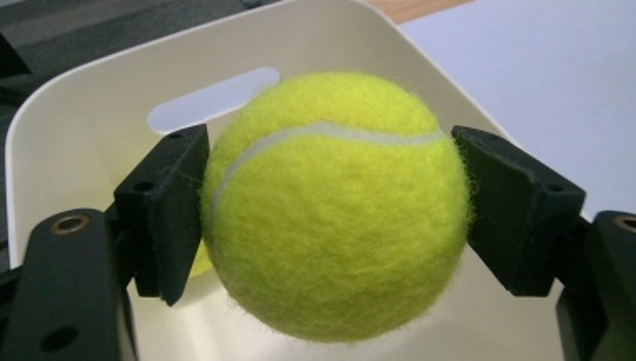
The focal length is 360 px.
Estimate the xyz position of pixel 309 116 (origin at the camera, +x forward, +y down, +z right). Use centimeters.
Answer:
(8.1, -1.4, -0.2)

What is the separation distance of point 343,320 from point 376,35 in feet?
0.501

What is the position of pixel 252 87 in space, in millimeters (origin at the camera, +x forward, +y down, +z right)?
(342, -88, -62)

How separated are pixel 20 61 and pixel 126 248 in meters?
1.351

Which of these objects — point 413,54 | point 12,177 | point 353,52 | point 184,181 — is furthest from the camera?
point 353,52

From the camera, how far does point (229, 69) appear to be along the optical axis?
20.2 centimetres

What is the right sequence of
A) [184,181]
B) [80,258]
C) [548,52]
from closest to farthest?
[80,258], [184,181], [548,52]

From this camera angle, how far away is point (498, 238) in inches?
3.54

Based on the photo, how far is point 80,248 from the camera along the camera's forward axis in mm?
63

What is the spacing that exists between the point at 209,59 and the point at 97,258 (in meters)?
0.153

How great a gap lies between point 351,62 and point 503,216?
150 mm

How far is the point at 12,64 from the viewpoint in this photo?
1049 millimetres

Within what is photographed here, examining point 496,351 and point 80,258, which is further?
point 496,351

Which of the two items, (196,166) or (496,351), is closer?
(196,166)

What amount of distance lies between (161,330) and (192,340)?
0.022m

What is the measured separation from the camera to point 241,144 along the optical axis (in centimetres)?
8.5

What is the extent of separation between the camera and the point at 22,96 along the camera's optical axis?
1038 millimetres

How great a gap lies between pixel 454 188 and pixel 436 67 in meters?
0.098

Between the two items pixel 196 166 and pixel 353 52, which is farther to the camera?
pixel 353 52

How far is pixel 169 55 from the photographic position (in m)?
0.179

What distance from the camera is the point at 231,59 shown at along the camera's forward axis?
19.8 cm

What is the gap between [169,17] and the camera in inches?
55.96

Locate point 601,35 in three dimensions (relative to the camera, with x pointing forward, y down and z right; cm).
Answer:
(40.4, -15.7, 30.9)
